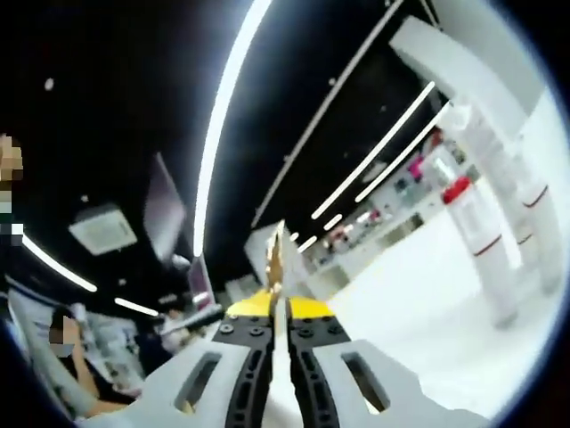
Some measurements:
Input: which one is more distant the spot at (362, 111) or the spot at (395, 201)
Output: the spot at (395, 201)
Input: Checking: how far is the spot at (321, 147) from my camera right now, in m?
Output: 3.46 metres
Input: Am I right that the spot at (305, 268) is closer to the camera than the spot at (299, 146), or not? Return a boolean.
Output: false
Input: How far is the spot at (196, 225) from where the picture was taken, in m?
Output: 3.29 metres
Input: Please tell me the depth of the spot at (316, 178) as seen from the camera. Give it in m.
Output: 4.43 metres
